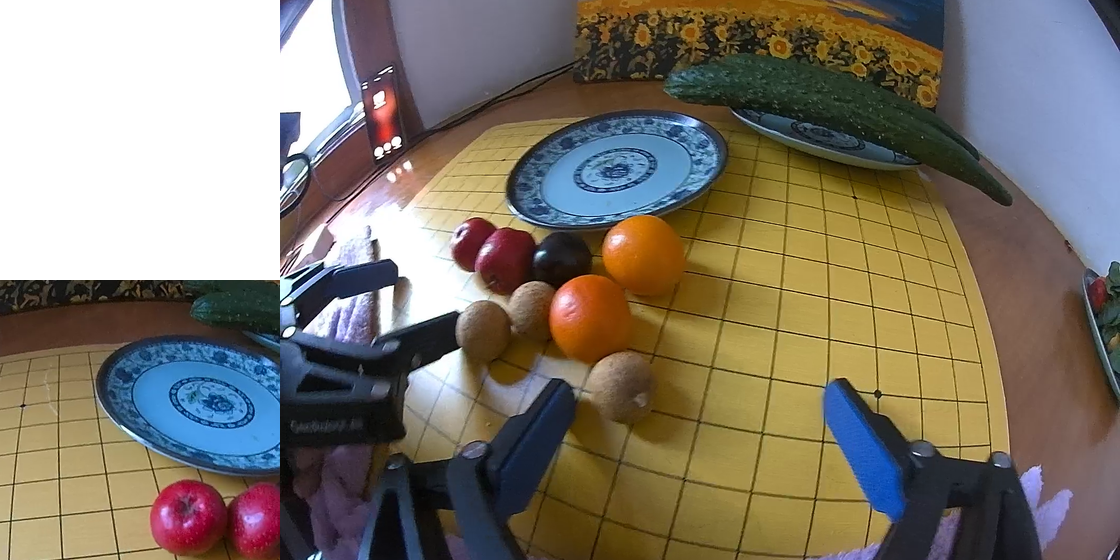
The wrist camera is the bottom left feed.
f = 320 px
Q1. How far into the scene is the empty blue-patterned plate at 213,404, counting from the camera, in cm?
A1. 20.2

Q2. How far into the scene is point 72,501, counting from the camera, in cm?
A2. 14.2

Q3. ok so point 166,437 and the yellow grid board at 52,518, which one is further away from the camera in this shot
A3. point 166,437

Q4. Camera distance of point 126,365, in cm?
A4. 22.3

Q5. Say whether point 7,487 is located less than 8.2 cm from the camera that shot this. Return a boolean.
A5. False

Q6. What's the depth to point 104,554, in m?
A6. 0.122

